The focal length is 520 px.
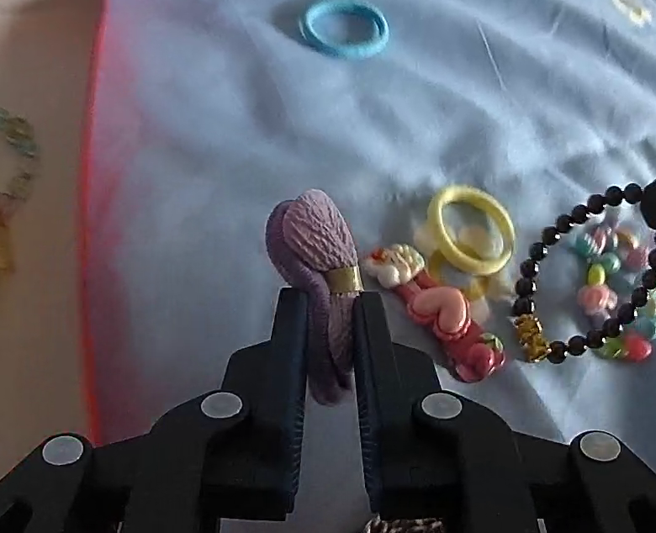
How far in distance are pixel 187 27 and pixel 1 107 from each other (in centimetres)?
9.6

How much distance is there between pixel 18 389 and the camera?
5.32 inches

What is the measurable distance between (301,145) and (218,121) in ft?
0.12

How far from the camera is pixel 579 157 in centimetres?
23.3

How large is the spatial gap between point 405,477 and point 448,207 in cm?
14.6

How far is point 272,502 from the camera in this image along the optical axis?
2.85 inches

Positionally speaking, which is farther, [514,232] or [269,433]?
[514,232]

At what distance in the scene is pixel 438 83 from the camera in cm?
23.3

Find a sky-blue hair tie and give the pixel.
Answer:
(344, 28)

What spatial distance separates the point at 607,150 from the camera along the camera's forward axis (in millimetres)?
241

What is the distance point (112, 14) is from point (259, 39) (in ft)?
0.25

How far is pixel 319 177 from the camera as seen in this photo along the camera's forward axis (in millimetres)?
197

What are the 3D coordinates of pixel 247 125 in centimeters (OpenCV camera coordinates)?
(-3.3, -5.6, 20.2)

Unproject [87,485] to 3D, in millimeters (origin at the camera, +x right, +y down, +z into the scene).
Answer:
(-35, 34, 67)

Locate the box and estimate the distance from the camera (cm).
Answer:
(15,350), 14.0 cm

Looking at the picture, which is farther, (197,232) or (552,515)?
(197,232)

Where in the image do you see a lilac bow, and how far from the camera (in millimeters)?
(314,261), 125 millimeters

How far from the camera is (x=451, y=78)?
0.24 metres

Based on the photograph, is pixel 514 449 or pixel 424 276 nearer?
pixel 514 449

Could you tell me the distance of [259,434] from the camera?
80mm
